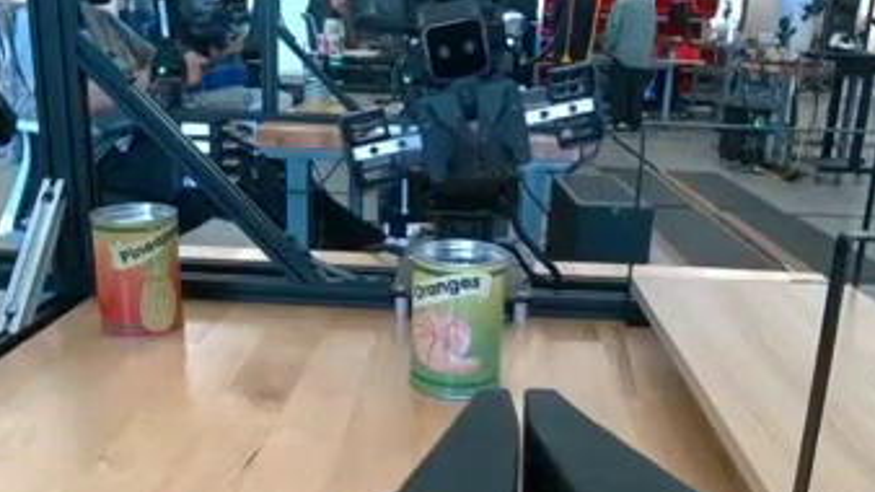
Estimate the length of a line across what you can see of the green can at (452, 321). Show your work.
Physical span ≈ 6.2 cm
Endpoints: (412, 321), (500, 321)
Span in the image = 500 − 412 = 88 px
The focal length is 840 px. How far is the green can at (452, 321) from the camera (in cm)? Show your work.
Depth = focal length × physical span ÷ span in the image = 840 × 6.2 ÷ 88 = 59.2 cm
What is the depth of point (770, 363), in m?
0.562
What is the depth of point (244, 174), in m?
2.094
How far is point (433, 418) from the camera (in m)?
0.568
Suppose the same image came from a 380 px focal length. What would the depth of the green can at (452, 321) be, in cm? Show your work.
Depth = focal length × physical span ÷ span in the image = 380 × 6.2 ÷ 88 = 26.8 cm
